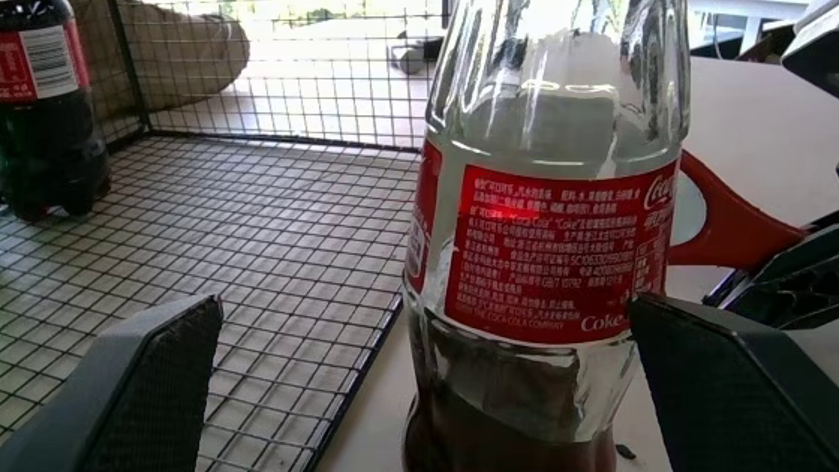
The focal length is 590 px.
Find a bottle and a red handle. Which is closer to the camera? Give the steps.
Bottle: pixel (558, 110), depth ≈ 10.3 cm
Red handle: pixel (740, 237), depth ≈ 20.9 cm
Comparison: 10.3 < 20.9
Closer: bottle
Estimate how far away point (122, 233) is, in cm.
31.7
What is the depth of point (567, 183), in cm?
10.3
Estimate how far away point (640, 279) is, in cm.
11.3
